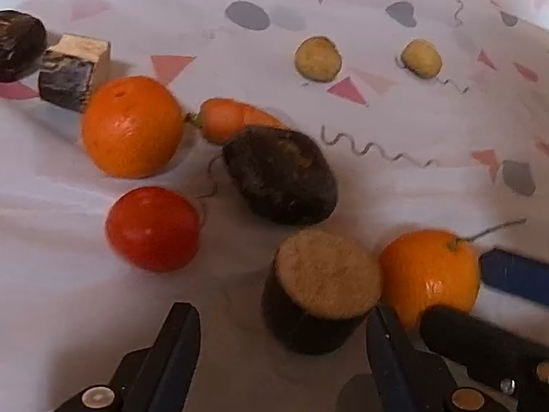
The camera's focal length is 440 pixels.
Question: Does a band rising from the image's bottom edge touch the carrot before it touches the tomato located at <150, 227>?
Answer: no

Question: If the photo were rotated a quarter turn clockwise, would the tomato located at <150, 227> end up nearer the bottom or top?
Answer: top

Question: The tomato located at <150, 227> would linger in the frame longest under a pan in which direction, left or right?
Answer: left

